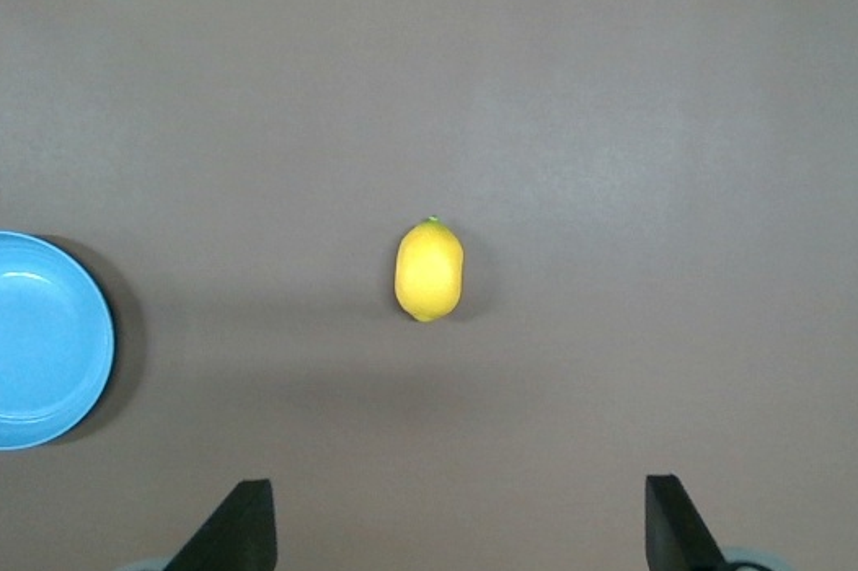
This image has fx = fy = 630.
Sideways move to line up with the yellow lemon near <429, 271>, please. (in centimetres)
left 4.7
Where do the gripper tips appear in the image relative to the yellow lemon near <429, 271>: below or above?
below
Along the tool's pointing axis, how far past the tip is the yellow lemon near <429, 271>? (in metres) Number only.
0.370
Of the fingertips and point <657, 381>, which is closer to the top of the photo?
point <657, 381>
